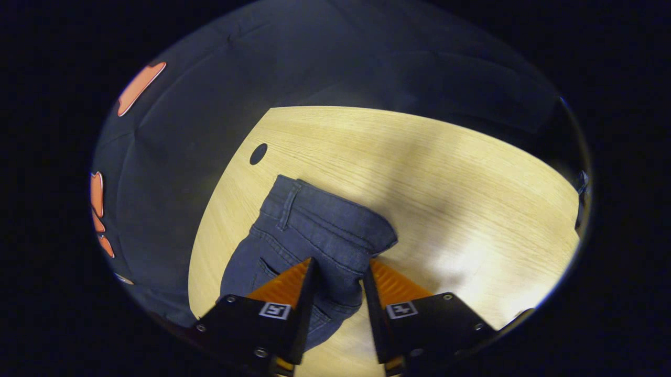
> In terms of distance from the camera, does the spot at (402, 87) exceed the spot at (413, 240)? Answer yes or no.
yes
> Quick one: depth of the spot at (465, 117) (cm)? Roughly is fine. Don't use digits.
forty-eight centimetres
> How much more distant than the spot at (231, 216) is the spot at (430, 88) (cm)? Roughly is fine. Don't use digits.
thirteen centimetres
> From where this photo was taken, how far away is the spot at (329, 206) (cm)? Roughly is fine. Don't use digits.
seventeen centimetres
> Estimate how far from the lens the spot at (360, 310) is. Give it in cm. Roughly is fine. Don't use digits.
twelve centimetres
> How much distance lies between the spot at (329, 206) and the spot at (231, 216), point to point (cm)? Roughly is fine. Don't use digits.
twenty-four centimetres
